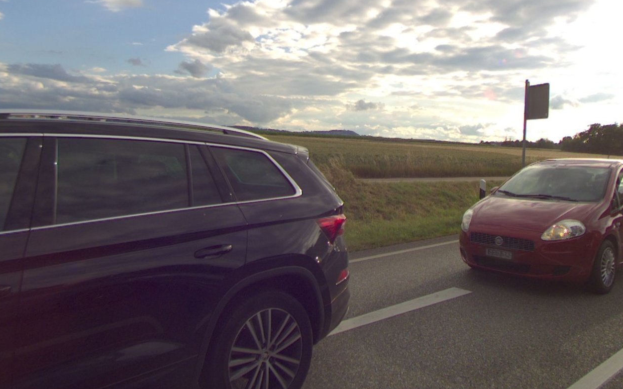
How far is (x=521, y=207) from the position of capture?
590cm

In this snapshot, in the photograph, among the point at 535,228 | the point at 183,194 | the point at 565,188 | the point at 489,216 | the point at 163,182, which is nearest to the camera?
the point at 183,194

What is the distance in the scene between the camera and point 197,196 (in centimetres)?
277

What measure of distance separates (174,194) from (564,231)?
4531 mm

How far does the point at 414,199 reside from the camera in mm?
14815

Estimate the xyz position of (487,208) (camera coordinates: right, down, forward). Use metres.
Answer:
(2.18, 0.15, 6.19)

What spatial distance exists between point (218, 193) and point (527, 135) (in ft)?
46.8

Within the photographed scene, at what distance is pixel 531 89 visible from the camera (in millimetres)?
14894

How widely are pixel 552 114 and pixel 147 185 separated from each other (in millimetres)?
14434

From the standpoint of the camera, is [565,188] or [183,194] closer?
[183,194]

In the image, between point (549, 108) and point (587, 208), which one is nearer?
point (587, 208)

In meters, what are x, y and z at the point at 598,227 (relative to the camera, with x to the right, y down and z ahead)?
(3.09, 0.33, 5.44)

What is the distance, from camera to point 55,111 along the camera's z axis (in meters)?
2.28

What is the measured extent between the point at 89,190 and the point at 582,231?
16.2 feet

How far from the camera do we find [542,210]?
18.8 ft

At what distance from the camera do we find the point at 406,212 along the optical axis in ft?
45.7

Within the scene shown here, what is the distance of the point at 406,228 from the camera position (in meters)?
10.2

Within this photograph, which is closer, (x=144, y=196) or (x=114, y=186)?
(x=114, y=186)

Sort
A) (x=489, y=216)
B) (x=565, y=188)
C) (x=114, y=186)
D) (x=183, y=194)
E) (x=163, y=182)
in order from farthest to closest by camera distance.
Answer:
(x=565, y=188), (x=489, y=216), (x=163, y=182), (x=183, y=194), (x=114, y=186)

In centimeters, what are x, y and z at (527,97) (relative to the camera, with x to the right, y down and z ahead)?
(652, -284, 1489)

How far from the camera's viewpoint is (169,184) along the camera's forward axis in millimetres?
2702

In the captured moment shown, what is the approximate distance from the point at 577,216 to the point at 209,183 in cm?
440

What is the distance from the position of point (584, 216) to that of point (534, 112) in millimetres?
10594
